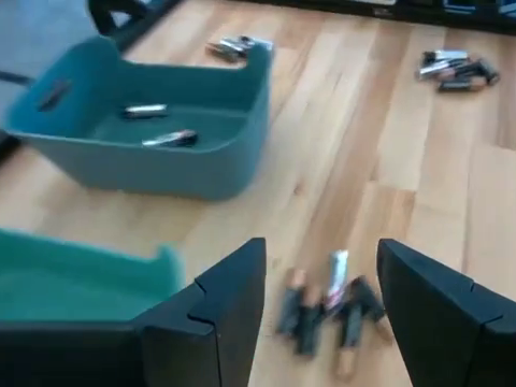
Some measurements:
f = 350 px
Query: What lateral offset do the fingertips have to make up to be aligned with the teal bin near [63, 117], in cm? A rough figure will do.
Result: The sideways correction needed to align the end effector with the teal bin near [63, 117] is 23 centimetres left.
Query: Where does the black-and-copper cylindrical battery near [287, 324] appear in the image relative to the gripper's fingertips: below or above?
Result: The black-and-copper cylindrical battery near [287, 324] appears below the gripper's fingertips in the image.
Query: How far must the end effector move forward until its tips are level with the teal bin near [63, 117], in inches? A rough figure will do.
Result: The axial distance from the jaws to the teal bin near [63, 117] is 9 inches.
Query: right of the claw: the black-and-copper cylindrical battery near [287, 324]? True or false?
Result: false
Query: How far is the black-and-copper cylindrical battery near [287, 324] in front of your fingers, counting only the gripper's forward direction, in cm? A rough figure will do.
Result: In the pointing direction, the distance still to close between the jaws and the black-and-copper cylindrical battery near [287, 324] is 10 centimetres.
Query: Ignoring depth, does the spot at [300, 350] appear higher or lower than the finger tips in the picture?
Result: The spot at [300, 350] is lower in the picture.
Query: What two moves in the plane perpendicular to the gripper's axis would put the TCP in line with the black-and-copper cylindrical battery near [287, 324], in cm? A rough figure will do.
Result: To line the gripper up with the black-and-copper cylindrical battery near [287, 324] in its own frame, it should move 1 centimetre left and 11 centimetres down.
